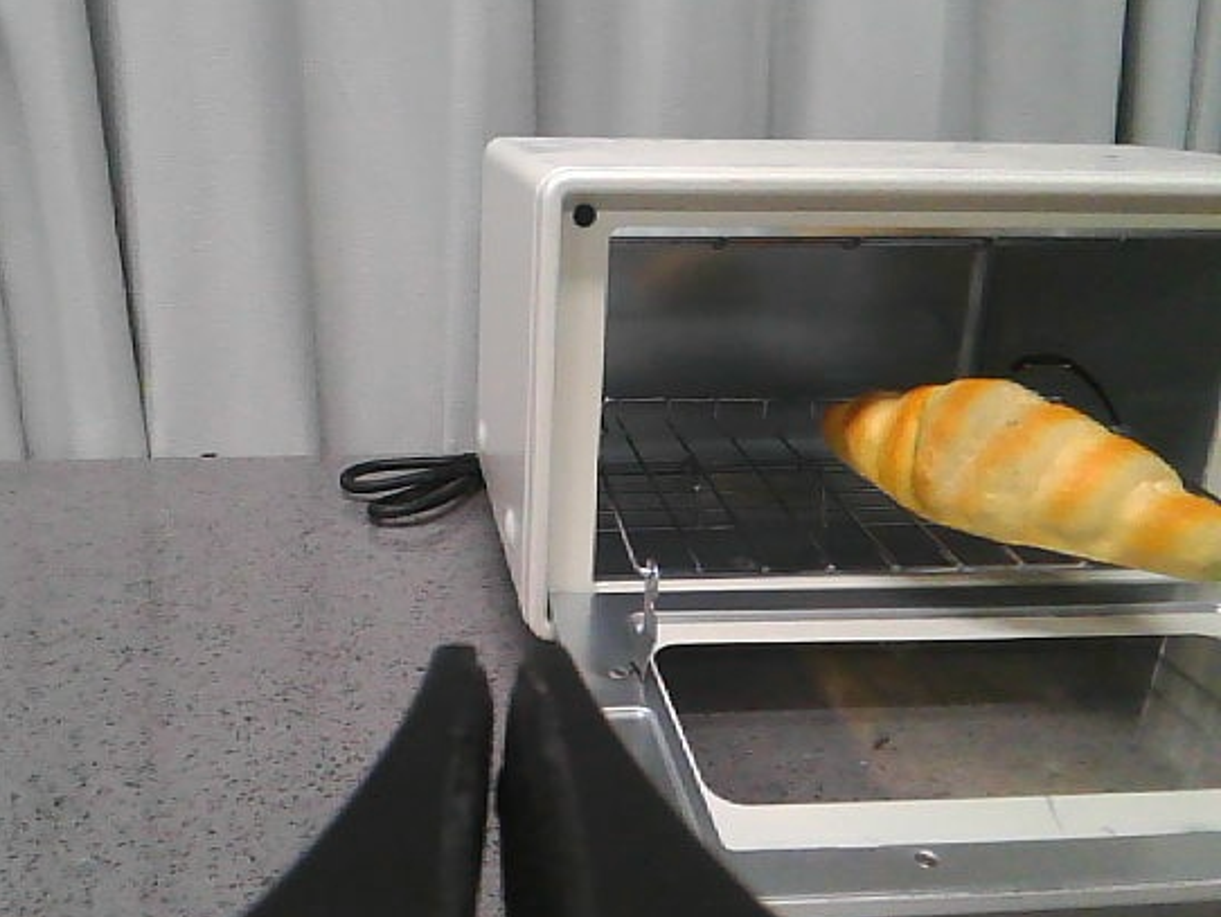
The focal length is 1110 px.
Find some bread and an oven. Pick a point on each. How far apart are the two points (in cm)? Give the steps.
Bread: pixel (1003, 465), depth ≈ 39.6 cm
Oven: pixel (942, 737), depth ≈ 41.5 cm
Gap in the image plane ≈ 10.3 cm
Depth gap = 41.5 - 39.6 = 1.9 cm
Straight-line distance = √(gap in the image plane² + depth gap²) = √(10.3² + 1.9²) = 10.5 cm
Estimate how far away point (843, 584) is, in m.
0.442
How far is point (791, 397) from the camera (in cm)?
62.9
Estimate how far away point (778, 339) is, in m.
0.628
